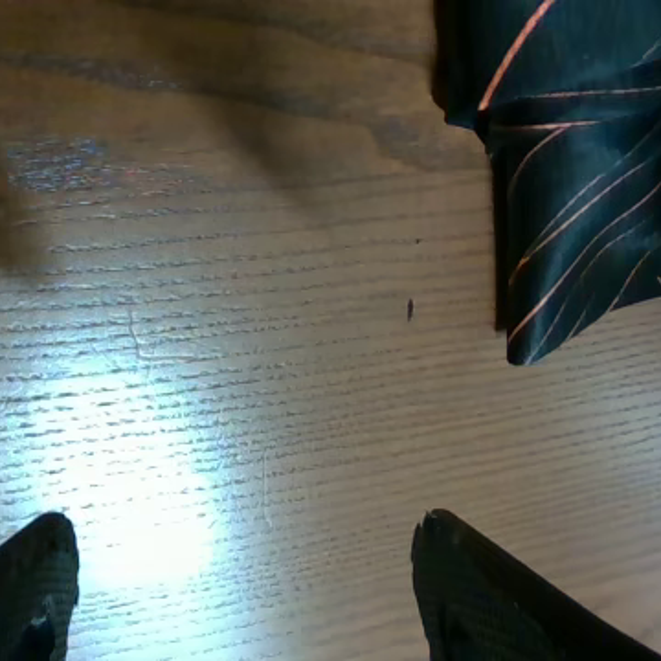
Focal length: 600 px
Operator: Using the camera on the wrist, should the hand be nudged up or down to point right at the black fabric at 643,103?
Robot: up
Operator: To center the gripper on the black fabric at 643,103, go left or right?
Robot: right
Operator: How far forward along the gripper's axis does the black fabric at 643,103 sit relative to the gripper's fingertips? Answer in metres. Number only.
Robot: 0.095
